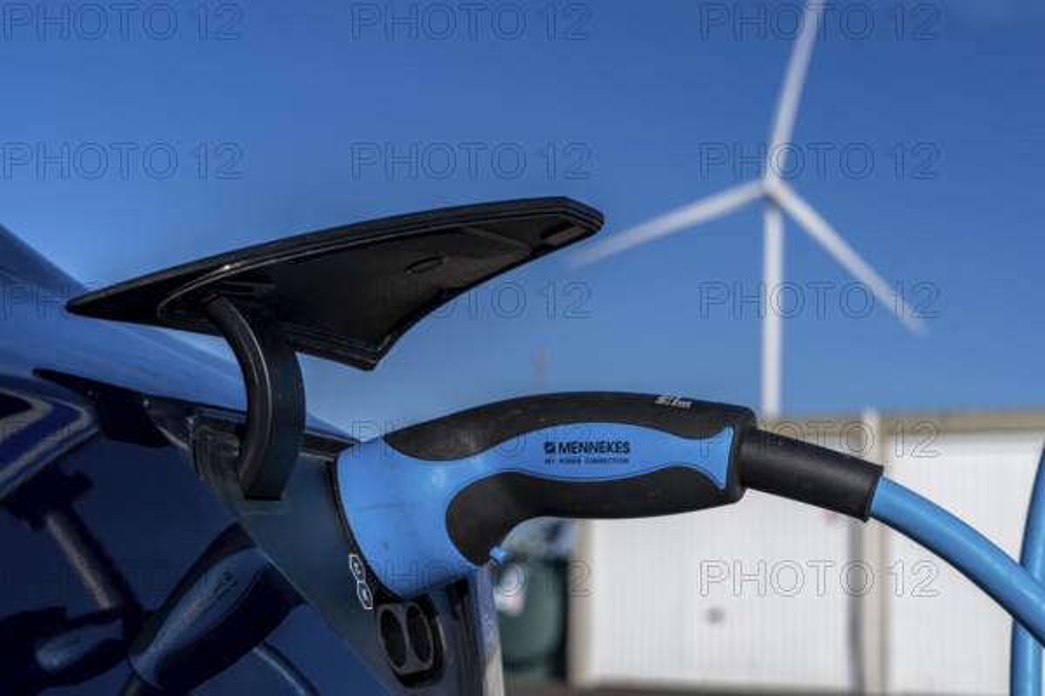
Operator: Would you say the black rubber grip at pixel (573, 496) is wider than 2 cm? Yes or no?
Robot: yes
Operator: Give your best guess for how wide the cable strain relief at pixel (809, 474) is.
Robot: 2.5 cm
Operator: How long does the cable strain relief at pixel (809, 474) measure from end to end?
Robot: 5.8 cm
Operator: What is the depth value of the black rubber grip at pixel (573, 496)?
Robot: 97.2 cm
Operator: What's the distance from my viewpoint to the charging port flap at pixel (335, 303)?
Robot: 102.8 cm
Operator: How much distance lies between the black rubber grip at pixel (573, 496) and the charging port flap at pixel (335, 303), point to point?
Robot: 14.7 cm
